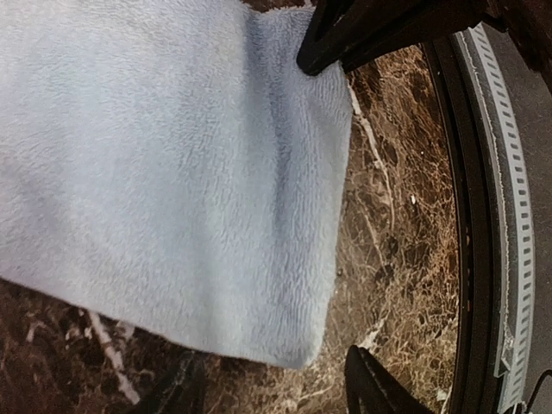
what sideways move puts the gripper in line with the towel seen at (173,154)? Just about 0.044 m left.
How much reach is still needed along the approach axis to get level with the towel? Estimated 0.060 m.
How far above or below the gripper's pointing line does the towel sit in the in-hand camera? 0.058 m up.
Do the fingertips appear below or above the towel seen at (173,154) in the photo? In the photo, the fingertips are below the towel seen at (173,154).
